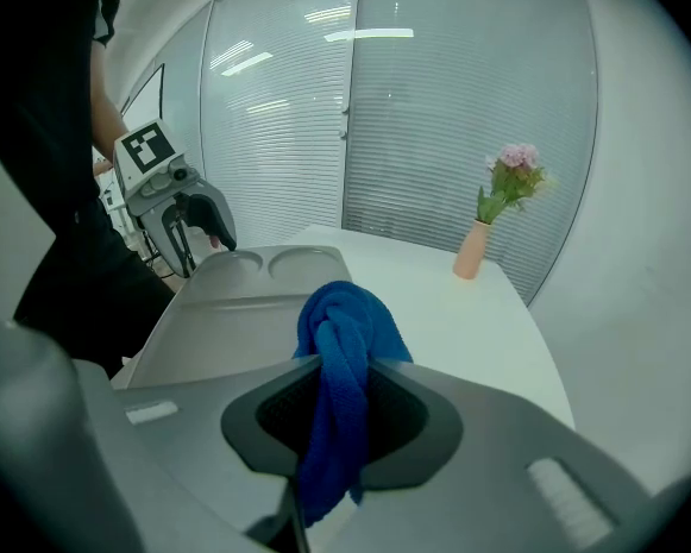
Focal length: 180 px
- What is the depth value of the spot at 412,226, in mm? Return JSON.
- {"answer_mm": 726}
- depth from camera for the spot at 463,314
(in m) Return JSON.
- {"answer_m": 0.27}
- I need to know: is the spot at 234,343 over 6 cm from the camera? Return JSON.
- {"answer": true}
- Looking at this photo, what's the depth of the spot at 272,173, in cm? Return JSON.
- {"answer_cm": 79}
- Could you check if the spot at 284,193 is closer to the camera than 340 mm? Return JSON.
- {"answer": false}
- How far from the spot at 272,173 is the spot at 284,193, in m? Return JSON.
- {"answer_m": 0.12}
